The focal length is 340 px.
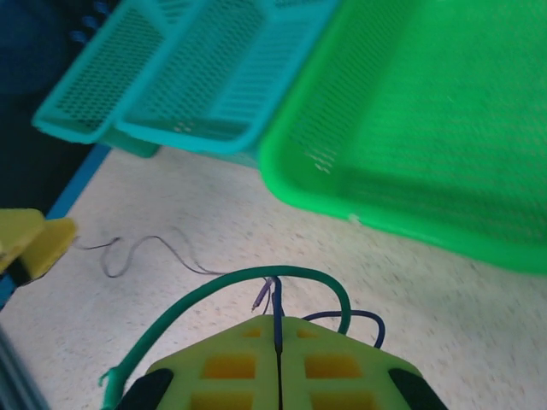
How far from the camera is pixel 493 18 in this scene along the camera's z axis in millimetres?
358

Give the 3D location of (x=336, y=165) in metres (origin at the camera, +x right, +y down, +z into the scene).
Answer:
(0.065, -0.046, 0.355)

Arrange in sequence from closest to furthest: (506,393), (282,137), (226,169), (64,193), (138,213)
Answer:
(506,393), (282,137), (226,169), (138,213), (64,193)

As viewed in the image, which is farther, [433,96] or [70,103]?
[70,103]

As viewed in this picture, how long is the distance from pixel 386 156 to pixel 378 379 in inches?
12.23

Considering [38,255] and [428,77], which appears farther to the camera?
[428,77]

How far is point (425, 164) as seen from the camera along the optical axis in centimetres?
32.0

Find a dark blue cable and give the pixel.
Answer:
[277, 302]

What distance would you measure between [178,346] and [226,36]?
449 mm

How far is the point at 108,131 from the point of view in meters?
0.457

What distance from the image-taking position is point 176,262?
0.419 m

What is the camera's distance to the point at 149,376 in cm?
6.2

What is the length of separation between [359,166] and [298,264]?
12.0 cm

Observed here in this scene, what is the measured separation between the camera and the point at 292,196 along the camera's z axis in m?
0.258

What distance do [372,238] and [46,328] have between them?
0.475 metres

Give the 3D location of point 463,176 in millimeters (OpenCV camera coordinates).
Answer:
(169, -29, 298)

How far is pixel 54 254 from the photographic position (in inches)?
12.42

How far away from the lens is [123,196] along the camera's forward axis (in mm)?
539

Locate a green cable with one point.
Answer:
(257,274)
